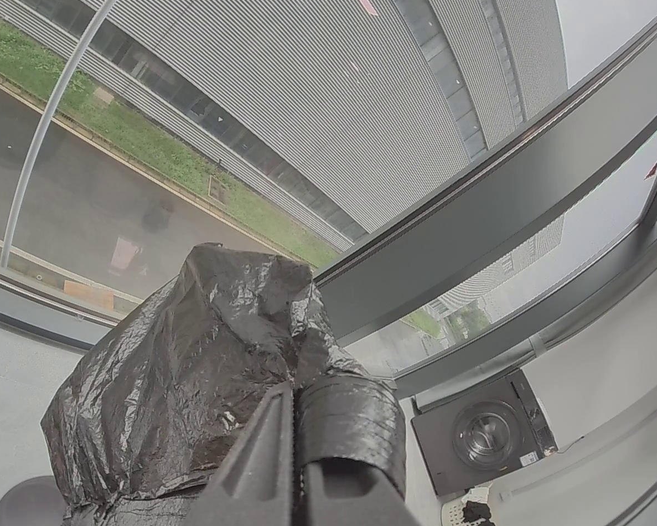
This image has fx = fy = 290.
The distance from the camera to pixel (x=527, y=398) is 1.48 metres.
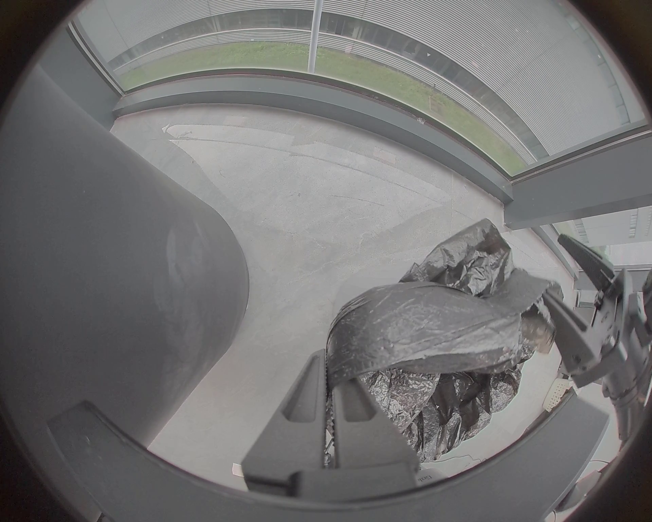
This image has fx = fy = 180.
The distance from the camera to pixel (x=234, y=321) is 0.22 metres.
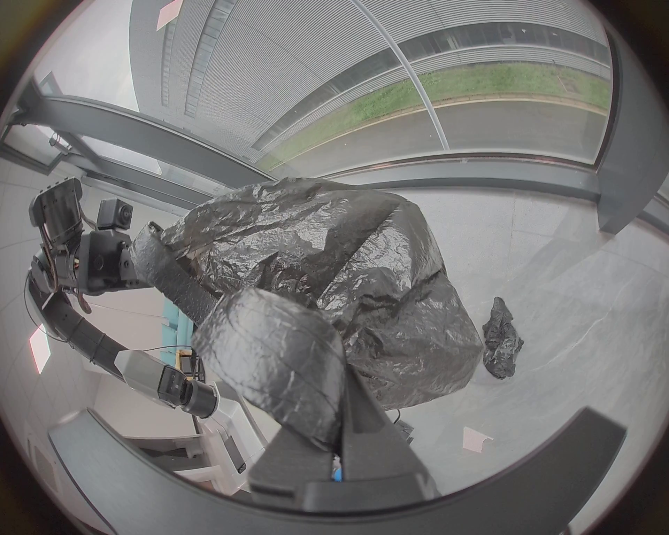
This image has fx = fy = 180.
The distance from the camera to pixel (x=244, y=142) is 0.67 metres.
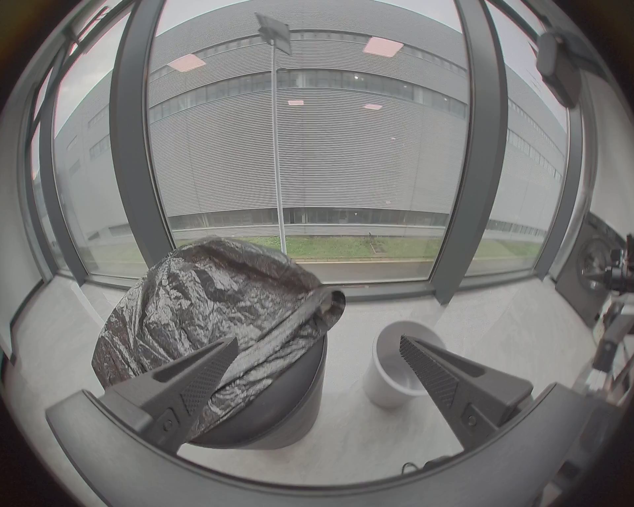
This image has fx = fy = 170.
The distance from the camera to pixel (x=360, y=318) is 0.74 metres.
